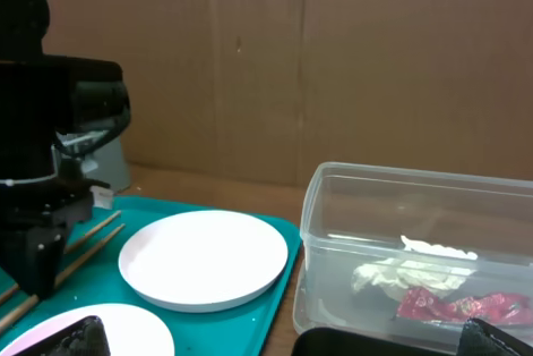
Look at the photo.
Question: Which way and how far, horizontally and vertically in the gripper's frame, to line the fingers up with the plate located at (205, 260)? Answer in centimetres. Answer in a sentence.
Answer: Move 9.0 cm to the left and 16.7 cm down.

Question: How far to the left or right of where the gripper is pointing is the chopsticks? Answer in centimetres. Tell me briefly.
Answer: Something like 24.3 cm to the left.

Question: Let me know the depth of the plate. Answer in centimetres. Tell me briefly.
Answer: About 42.8 cm.

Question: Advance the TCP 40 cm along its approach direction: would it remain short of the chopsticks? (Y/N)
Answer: N

